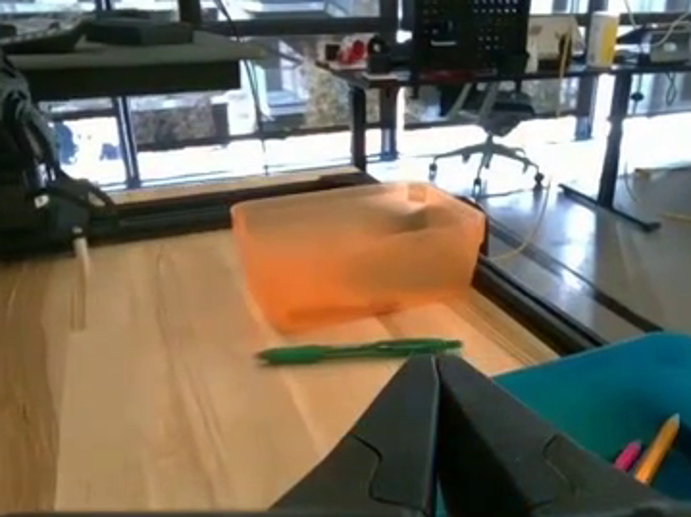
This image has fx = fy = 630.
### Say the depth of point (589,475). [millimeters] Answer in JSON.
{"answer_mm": 63}

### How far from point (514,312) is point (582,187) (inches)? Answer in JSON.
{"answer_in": 133}

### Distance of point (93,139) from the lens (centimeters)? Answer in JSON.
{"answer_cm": 348}

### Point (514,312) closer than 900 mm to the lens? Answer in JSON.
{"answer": true}

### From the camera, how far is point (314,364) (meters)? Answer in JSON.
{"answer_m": 0.42}

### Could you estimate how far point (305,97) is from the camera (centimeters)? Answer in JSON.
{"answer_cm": 361}

